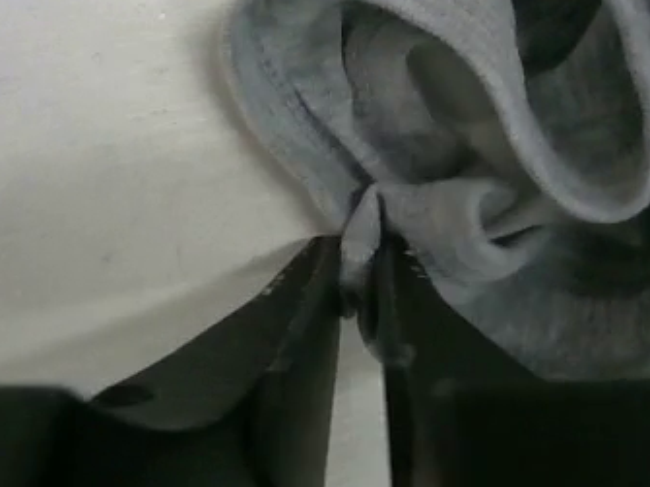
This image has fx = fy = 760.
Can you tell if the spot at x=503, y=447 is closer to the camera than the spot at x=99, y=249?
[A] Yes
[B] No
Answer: [A] Yes
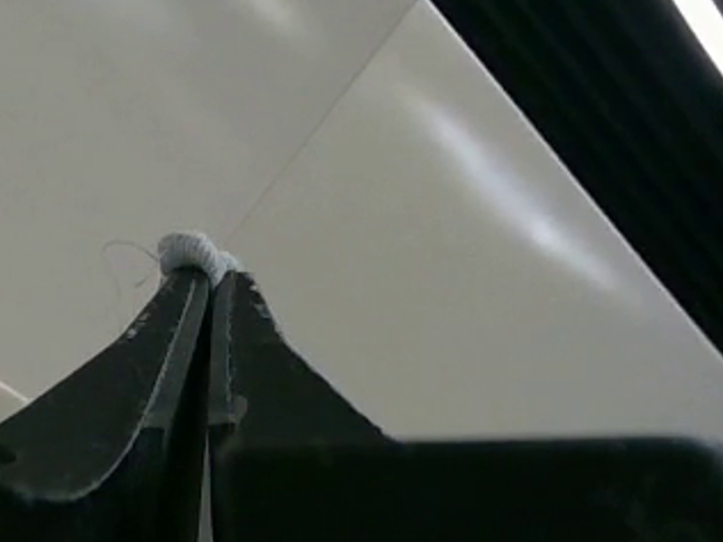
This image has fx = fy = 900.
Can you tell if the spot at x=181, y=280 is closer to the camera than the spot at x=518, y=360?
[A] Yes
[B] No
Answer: [A] Yes
